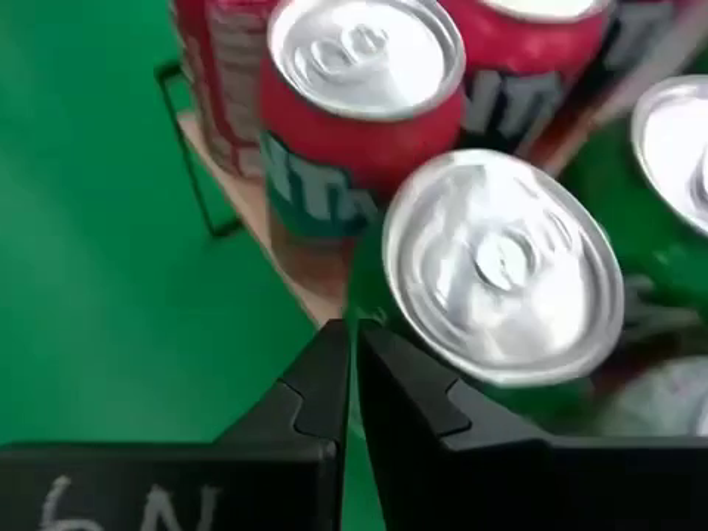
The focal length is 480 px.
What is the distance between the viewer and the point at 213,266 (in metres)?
0.387

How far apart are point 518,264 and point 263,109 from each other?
83mm

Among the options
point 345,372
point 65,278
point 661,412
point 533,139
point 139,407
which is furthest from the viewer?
point 65,278

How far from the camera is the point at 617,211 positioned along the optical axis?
0.426 feet

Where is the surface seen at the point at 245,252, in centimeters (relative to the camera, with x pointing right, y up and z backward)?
(-9.1, 1.1, -39.5)

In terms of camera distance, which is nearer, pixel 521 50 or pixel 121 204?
pixel 521 50

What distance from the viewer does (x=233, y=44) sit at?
0.165 metres

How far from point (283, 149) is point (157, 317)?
27.3 centimetres

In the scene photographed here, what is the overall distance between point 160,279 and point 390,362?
337mm

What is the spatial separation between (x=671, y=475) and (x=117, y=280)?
15.69 inches

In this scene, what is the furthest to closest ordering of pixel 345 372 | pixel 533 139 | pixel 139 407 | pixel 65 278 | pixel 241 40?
pixel 65 278
pixel 139 407
pixel 533 139
pixel 241 40
pixel 345 372

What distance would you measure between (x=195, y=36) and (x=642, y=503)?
0.183m

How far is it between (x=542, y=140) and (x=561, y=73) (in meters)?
0.091

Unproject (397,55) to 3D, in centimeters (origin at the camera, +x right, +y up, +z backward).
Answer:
(1.2, 5.8, -13.2)

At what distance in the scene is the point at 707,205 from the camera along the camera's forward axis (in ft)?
0.396

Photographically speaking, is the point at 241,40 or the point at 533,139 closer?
the point at 241,40

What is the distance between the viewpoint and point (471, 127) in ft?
0.582

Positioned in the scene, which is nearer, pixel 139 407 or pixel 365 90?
pixel 365 90

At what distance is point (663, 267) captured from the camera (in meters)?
0.126

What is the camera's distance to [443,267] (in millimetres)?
109

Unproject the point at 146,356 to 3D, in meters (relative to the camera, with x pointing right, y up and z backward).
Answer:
(-0.157, -0.069, -0.352)

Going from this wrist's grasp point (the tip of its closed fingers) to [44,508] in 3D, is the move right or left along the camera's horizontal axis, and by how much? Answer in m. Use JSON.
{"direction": "left", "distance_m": 0.024}

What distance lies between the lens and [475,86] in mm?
161

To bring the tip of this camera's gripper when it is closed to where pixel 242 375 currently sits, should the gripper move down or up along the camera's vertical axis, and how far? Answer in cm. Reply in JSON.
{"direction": "down", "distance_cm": 6.5}

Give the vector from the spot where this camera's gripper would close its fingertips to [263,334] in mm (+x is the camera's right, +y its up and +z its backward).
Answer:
(-73, -36, -260)

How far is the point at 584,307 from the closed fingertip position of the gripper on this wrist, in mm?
50

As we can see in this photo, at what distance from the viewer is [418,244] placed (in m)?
0.111
